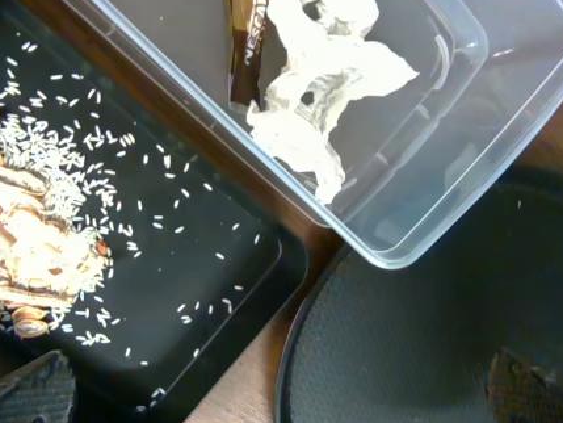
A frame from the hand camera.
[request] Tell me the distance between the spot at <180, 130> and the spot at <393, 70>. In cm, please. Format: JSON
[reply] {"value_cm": 15}
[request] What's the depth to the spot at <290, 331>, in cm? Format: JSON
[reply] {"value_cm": 31}
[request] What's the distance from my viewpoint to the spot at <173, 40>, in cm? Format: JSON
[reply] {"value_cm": 28}
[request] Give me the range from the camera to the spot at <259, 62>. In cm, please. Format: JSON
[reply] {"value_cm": 26}
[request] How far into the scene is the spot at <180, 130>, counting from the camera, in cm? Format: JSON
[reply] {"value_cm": 29}
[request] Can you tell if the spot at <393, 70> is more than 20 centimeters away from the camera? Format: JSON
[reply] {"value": true}
